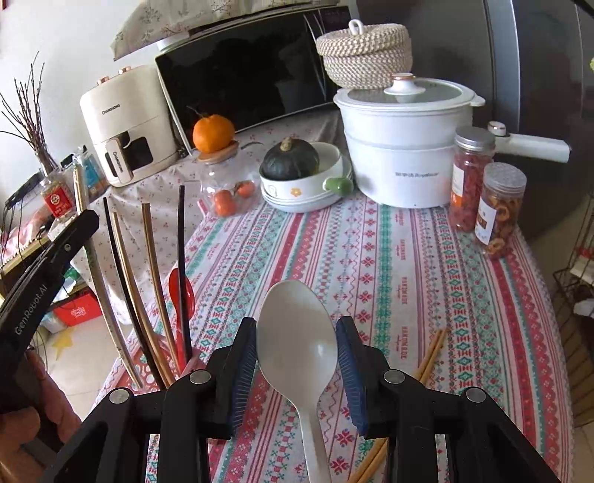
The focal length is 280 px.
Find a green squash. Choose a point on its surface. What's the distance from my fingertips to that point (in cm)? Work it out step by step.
Where the fingertips would meet: pixel (300, 325), depth ≈ 12.9 cm
Green squash: pixel (291, 160), depth ≈ 45.0 cm
Forward = object depth - fingertip depth = 45.0 - 12.9 = 32.1 cm
Right of the fingertips ≈ -1.2 cm
Down from the fingertips ≈ -18.8 cm
Straight-line distance = √(forward² + right² + down²) = √(32.1² + (-1.2)² + (-18.8)²) = 37.2 cm
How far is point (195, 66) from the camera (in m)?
0.460
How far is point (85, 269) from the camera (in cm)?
67.1
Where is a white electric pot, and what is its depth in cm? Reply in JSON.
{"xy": [401, 128], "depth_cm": 32.5}
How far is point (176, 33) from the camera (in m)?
0.379
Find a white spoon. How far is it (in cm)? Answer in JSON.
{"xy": [296, 339], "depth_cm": 12.3}
